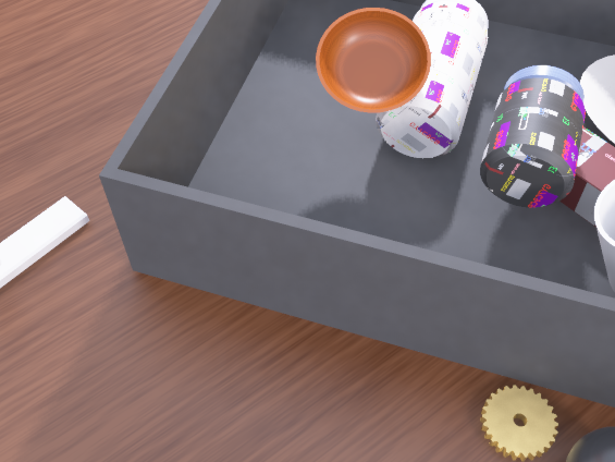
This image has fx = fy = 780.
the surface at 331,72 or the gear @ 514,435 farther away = The surface at 331,72
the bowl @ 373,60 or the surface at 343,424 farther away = The bowl @ 373,60
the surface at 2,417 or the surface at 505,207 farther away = The surface at 505,207
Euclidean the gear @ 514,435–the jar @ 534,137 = 21 cm
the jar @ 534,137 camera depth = 56 cm
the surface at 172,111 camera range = 60 cm
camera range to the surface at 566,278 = 62 cm
